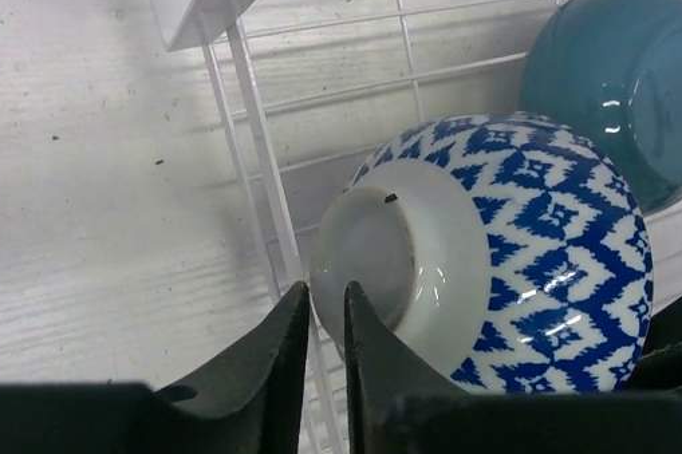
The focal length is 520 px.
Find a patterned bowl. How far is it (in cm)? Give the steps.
Pixel: (544, 256)
Endpoints: (314, 253), (651, 253)
Size in pixels = 651 - 314 = 337 px
Actual size ≈ 9.3 cm
Depth = focal length × actual size / size in pixels = 520 × 9.3 / 337 = 14.4 cm
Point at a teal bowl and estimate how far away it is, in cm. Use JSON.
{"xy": [638, 83], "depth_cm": 21.6}
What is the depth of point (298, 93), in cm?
25.0
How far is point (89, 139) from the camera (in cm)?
21.9
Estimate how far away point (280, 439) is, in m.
0.085
